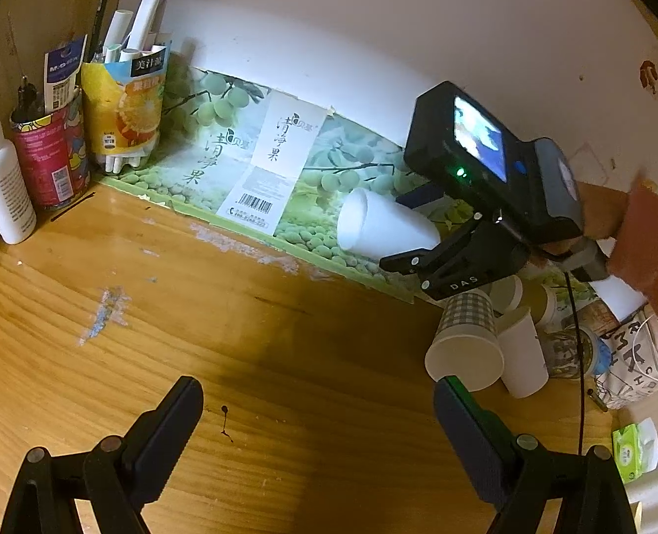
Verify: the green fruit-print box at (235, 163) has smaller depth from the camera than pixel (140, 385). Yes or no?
no
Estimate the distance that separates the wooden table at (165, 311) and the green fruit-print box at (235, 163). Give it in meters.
0.194 meters
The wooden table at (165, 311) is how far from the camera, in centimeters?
19.6 centimeters
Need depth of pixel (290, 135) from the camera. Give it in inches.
11.8 inches
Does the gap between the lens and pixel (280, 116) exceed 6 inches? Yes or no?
yes
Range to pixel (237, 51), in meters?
0.230 meters
